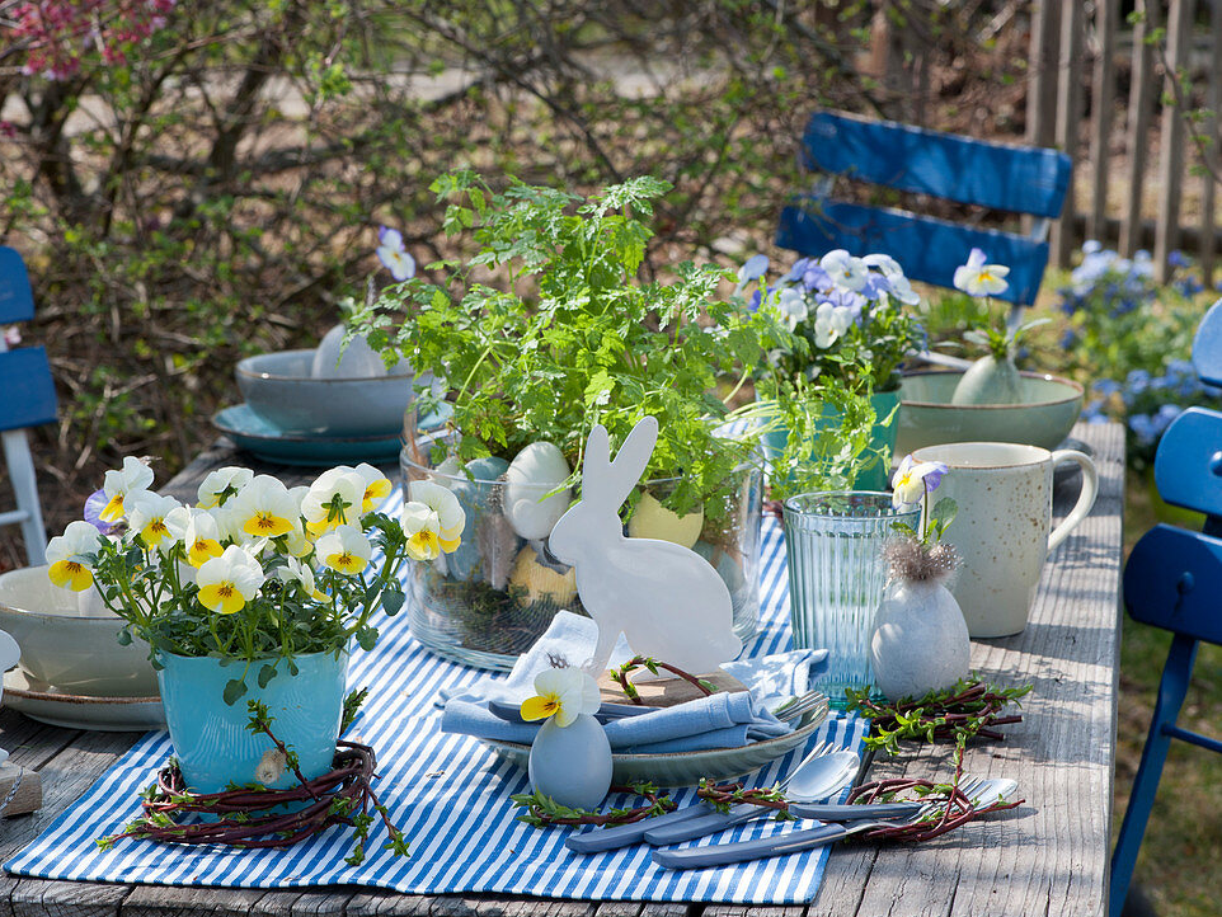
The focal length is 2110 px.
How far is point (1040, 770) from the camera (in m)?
1.204
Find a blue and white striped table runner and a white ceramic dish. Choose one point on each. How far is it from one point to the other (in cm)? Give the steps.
Blue and white striped table runner: pixel (438, 803), depth ≈ 118.5 cm
White ceramic dish: pixel (692, 761), depth ≈ 118.2 cm
Gap across the image ≈ 14.4 cm
Depth gap = 118.5 - 118.2 = 0.3 cm
Total distance = √(gap across the image² + depth gap²) = √(14.4² + 0.3²) = 14.4 cm
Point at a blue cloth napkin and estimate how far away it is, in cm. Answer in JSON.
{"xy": [631, 739], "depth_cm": 118.9}
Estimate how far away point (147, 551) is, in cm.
115.6
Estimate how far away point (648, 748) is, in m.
1.191
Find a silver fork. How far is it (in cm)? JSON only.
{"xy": [816, 835], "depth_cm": 112.0}
